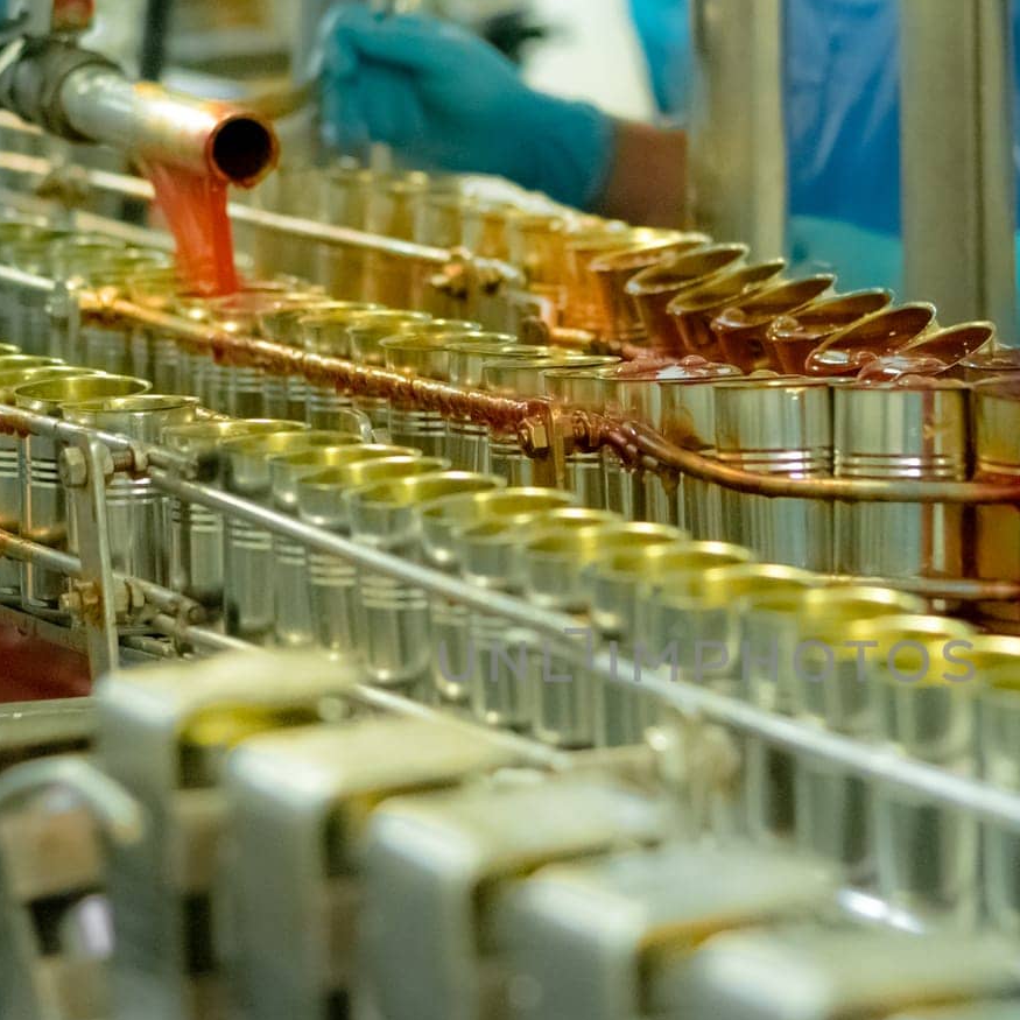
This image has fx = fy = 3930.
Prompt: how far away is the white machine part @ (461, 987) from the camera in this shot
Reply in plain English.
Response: The depth is 1.00 meters.

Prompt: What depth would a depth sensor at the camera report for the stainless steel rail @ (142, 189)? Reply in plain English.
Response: About 2.11 meters.

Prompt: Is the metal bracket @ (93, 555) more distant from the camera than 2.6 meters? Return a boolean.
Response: False

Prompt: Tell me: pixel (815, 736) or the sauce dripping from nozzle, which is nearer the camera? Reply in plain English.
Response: Pixel (815, 736) is nearer.

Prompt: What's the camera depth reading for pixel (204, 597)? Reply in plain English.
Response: 1.37 meters, roughly.

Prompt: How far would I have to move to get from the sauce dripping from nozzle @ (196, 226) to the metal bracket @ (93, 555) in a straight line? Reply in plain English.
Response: Roughly 0.49 meters in a straight line.

